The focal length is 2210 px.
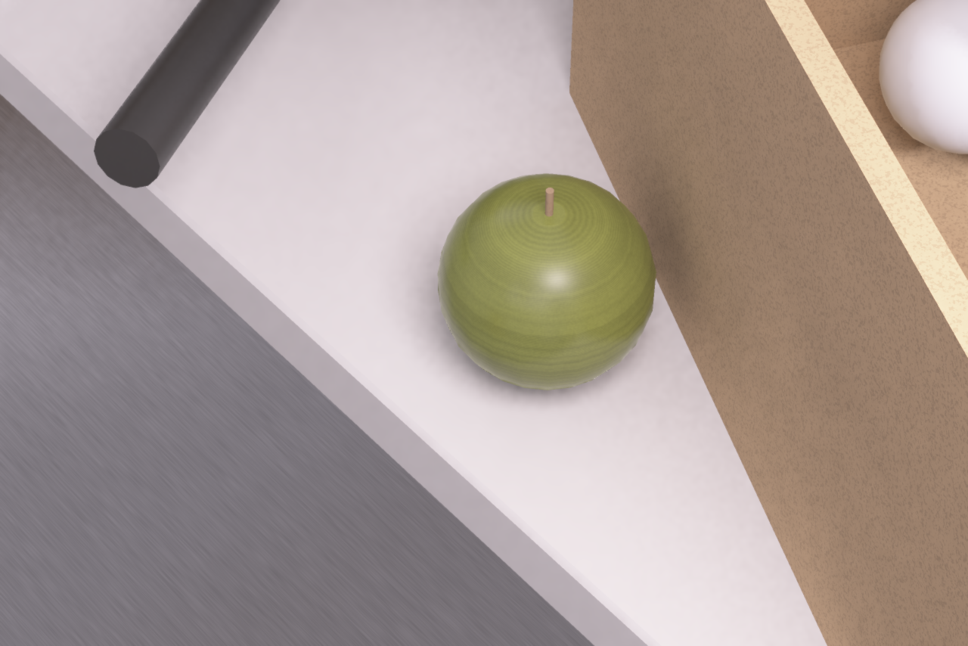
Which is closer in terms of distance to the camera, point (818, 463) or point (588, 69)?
point (818, 463)

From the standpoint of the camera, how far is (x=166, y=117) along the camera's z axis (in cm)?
68.8

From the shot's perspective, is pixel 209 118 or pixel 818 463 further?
pixel 209 118

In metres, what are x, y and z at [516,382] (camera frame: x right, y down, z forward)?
(0.010, 0.018, 0.688)

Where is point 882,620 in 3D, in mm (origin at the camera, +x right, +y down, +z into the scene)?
(107, 80, 596)

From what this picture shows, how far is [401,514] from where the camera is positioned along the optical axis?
1.58 meters

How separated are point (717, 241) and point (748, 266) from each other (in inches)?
1.01

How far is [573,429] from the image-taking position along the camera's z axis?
0.70 meters

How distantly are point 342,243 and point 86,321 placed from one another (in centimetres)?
97.7

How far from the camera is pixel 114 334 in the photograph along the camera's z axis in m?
1.68

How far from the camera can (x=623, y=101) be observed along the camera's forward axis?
72.8 cm

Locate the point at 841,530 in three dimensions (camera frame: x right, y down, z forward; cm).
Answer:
(9.9, 5.7, 61.3)

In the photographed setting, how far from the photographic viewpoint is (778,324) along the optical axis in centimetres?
62.5

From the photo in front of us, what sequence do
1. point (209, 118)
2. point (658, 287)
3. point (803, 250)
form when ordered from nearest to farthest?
1. point (803, 250)
2. point (658, 287)
3. point (209, 118)

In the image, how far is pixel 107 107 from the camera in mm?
790

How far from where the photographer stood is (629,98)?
2.364ft

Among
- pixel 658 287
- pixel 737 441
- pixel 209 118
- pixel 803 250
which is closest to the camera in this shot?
pixel 803 250

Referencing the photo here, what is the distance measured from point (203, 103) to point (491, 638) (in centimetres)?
85.8

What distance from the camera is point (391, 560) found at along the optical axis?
1.55 meters

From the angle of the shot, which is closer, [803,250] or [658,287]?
[803,250]

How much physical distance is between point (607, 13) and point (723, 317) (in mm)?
115

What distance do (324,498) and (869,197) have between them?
3.549 ft

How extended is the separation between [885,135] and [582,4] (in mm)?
119
